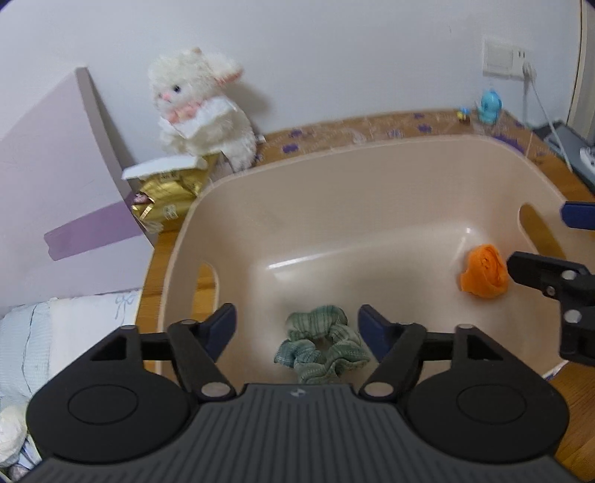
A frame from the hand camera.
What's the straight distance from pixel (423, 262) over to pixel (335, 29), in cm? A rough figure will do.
40 cm
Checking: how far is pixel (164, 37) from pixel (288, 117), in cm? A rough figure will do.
29 cm
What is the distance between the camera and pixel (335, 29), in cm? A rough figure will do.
37 cm
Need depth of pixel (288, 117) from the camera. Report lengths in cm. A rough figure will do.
50 cm
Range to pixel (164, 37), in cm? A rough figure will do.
34 cm
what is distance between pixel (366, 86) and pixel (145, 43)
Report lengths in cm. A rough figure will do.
42 cm
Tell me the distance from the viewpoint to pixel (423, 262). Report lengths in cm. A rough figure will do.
27 cm
